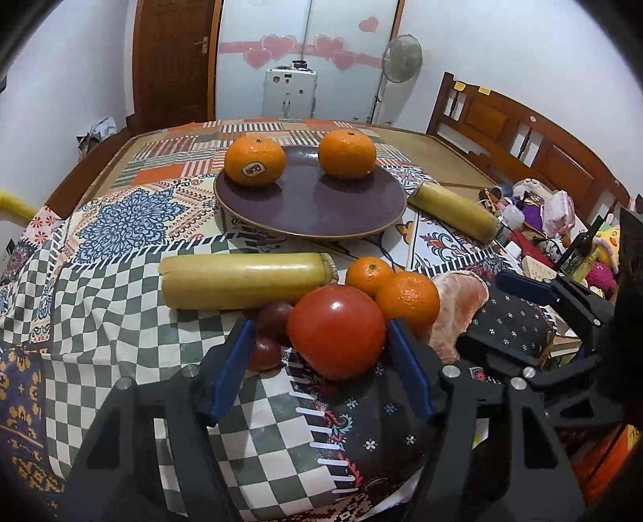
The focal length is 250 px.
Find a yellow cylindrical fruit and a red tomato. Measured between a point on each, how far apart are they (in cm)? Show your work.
Yellow cylindrical fruit: at (199, 281), depth ≈ 12.5 cm
Red tomato: at (336, 325), depth ≈ 10.3 cm
Offset in the image plane ≈ 7.5 cm
Depth offset = 12.5 − 10.3 = 2.2 cm
Straight-line distance = √(offset in the image plane² + depth offset²) = √(7.5² + 2.2²) = 7.8 cm
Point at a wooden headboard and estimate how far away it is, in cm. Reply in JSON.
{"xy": [490, 118], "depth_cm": 101.0}
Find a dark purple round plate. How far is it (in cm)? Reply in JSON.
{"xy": [309, 203], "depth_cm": 23.5}
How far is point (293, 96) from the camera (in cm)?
144.8
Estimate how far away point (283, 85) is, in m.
1.375
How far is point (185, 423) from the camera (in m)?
0.047
